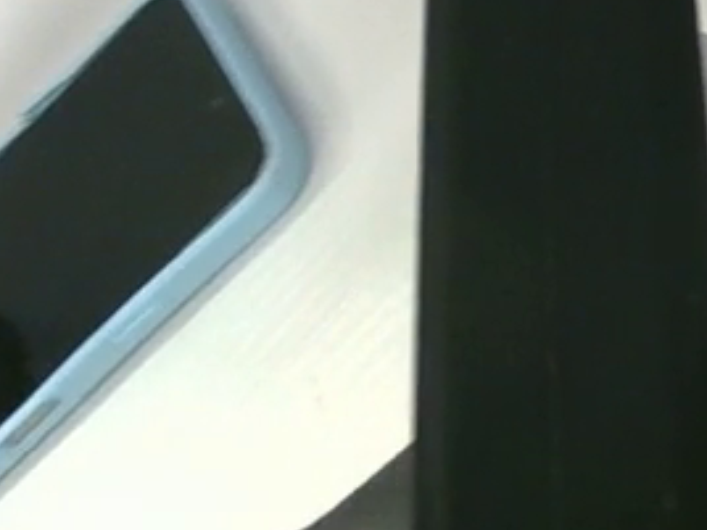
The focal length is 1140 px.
**Question:** Pixel (608, 151) or pixel (365, 35): which one is farther away from the camera?
**Answer:** pixel (365, 35)

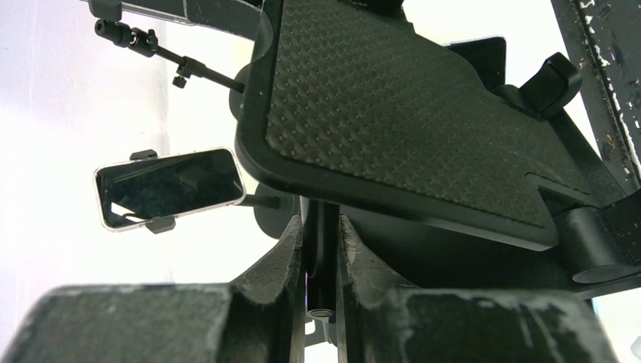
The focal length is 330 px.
**Question:** Pixel (190, 230) or pixel (388, 268): which one is farther away from the camera?
**Answer:** pixel (190, 230)

